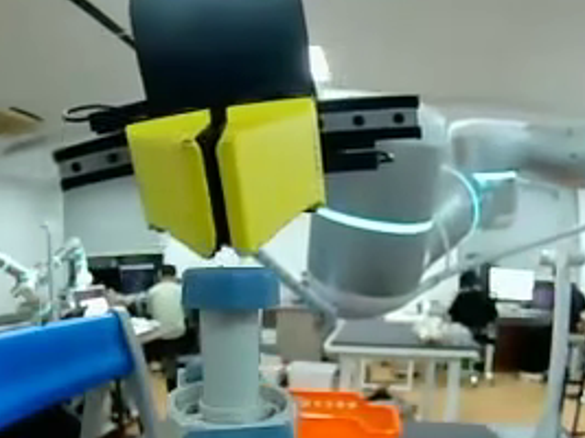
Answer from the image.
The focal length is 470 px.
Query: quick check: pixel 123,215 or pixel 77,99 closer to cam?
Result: Pixel 77,99
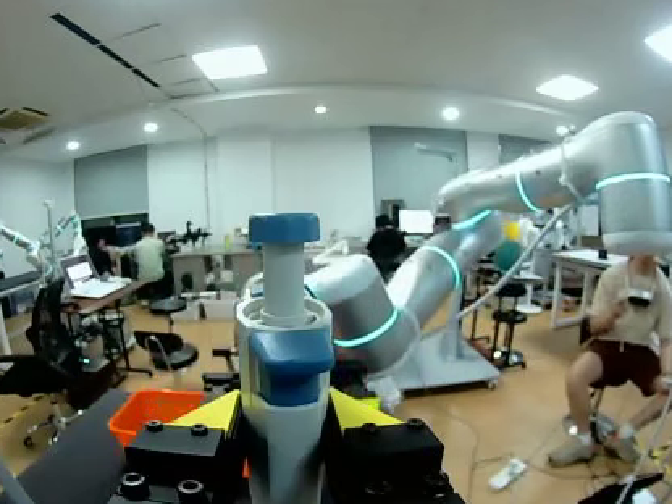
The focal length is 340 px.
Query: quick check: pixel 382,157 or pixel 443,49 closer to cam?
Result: Pixel 443,49
